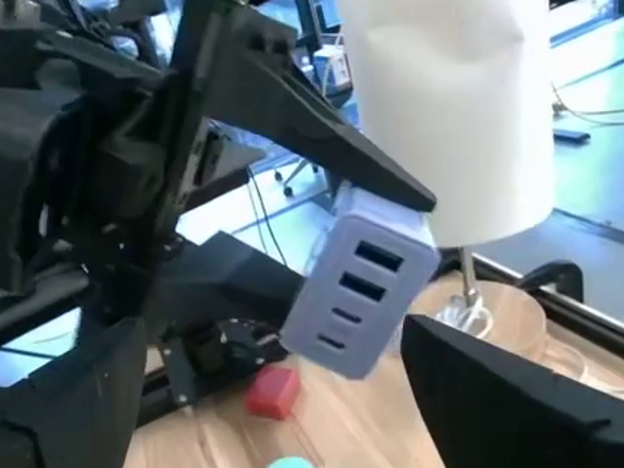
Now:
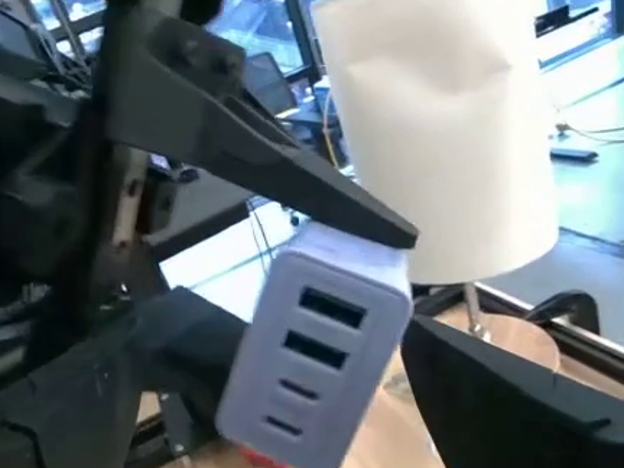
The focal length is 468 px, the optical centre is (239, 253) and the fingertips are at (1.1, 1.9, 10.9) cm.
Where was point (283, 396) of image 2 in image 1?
[334, 320]
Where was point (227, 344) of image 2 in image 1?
[276, 281]
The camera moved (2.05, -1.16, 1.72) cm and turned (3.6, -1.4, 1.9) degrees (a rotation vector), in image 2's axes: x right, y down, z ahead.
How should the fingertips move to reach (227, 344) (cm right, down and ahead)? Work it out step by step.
In image 1: (276, 281)
Lens distortion: small
With the camera's turn undone = (276, 281) rotated by (-3.6, 1.4, -1.9) degrees = (289, 309)
Parallax in x = 289 - 227 = 62 px
Pixels from centre = 289 - 239 = 50 px
Depth = (focal length × move right - pixels from centre × move ahead) / parallax = (468 × 2.05 - 50 × 1.72) / 62 = (959.4 - 86) / 62 = 873.4 / 62 = 14.1 cm
Right of the camera = (x - centre x) × depth / focal length = (227 - 239) × 14.1 / 468 = -0.4 cm
Down from the camera = (y - centre y) × depth / focal length = (344 - 253) × 14.1 / 468 = 2.7 cm
From the fingertips = (right, down, depth) - fingertips = (-0.4, 2.7, 14.1) - (1.1, 1.9, 10.9) = (-1.5, 0.8, 3.2) cm
Is that point where the fingertips would close? no
